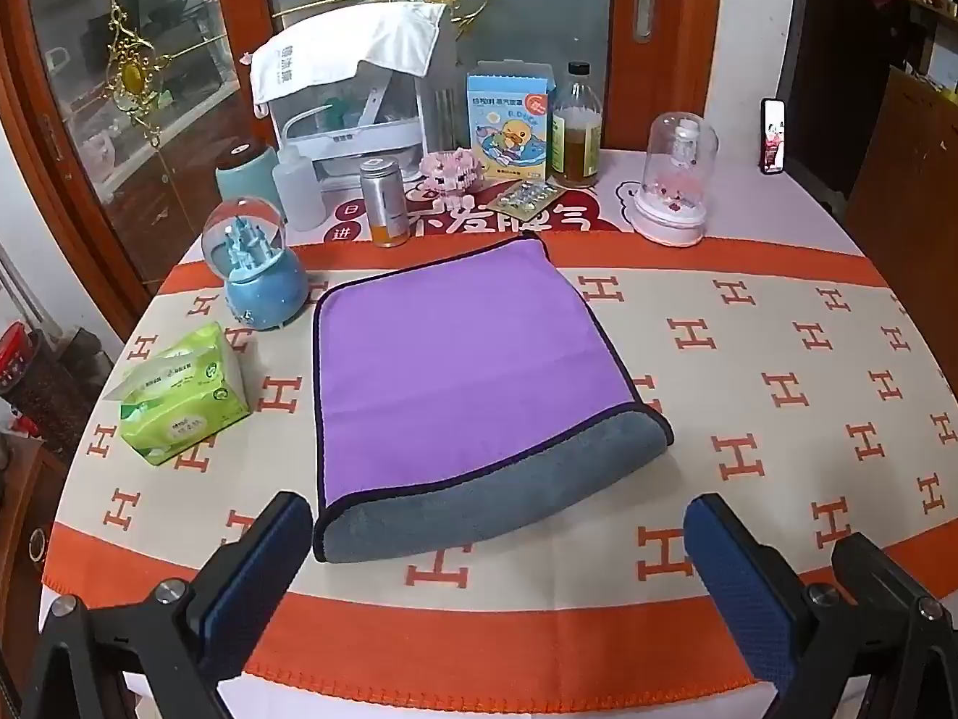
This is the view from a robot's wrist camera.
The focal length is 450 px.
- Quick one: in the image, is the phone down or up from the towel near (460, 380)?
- Up
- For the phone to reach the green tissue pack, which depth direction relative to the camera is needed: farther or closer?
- Closer
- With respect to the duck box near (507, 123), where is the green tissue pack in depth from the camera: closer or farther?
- Closer
